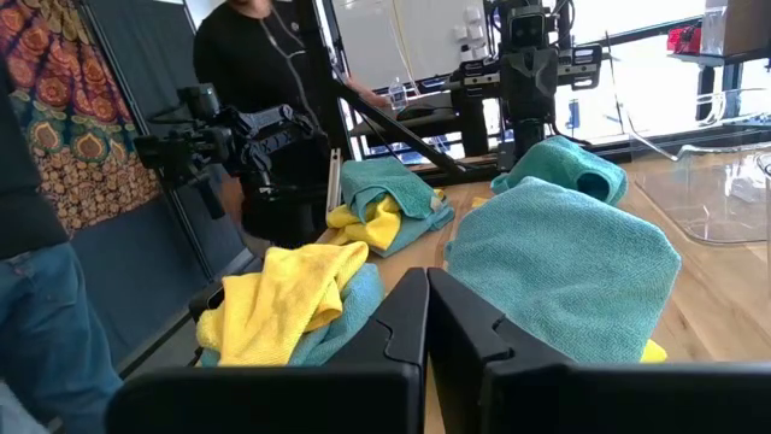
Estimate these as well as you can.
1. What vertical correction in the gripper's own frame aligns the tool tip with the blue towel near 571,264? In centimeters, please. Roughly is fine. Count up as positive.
-7
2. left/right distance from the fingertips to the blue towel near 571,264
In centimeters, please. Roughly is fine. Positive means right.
12
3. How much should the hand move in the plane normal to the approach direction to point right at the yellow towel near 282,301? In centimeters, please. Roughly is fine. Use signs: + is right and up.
[-11, -13]
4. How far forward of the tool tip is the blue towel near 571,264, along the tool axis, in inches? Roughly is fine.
6
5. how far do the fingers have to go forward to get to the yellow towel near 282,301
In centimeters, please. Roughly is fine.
20
